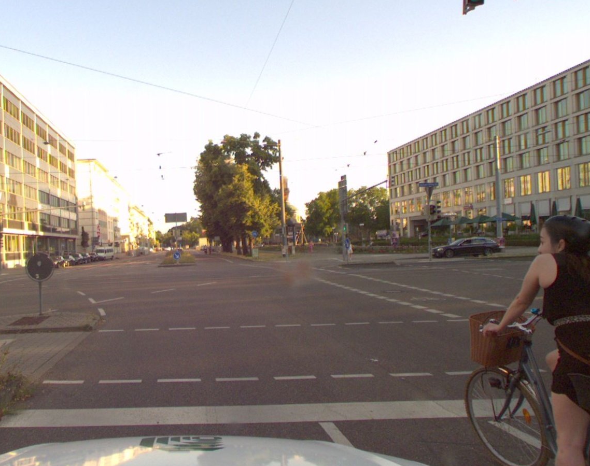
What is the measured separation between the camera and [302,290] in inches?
675

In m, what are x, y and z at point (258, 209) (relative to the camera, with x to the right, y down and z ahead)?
(-4.48, -2.59, 57.73)

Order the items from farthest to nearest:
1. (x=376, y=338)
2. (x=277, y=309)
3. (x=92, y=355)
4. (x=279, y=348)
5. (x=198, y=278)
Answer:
1. (x=198, y=278)
2. (x=277, y=309)
3. (x=376, y=338)
4. (x=279, y=348)
5. (x=92, y=355)

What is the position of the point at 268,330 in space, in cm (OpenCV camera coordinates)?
(-56, 180, 949)

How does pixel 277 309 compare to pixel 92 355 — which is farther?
pixel 277 309

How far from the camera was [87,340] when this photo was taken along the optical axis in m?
8.18

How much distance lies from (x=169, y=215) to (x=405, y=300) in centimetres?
3409

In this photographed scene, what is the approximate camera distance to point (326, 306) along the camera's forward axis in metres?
13.0

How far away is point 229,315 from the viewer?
37.4 ft

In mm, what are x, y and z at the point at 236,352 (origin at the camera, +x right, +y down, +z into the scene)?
(-912, 1760, 7429)

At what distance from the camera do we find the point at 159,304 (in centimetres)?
1334

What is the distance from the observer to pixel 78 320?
9786 millimetres

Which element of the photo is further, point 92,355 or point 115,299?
point 115,299

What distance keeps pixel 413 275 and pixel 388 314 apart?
33.4 feet

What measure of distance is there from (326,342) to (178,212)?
126 ft

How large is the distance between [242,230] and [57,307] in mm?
49902

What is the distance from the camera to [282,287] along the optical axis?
59.7 feet

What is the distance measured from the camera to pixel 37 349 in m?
7.18

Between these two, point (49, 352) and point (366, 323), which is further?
point (366, 323)

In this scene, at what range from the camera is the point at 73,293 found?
55.1 ft

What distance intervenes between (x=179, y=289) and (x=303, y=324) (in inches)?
344

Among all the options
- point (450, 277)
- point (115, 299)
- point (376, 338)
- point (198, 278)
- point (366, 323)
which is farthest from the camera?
point (198, 278)

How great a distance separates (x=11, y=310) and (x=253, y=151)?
5595 cm
